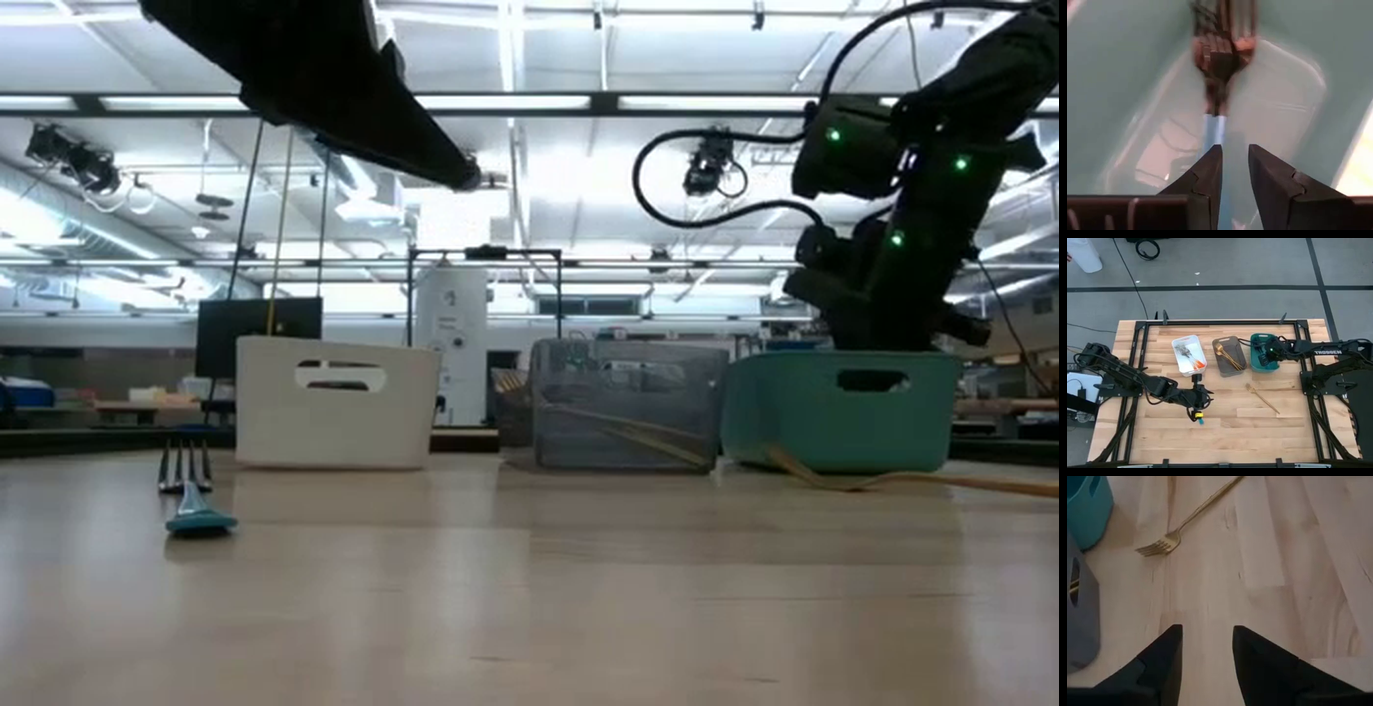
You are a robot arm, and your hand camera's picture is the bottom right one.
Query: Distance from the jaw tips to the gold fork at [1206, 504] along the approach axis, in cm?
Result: approximately 28.0 centimetres
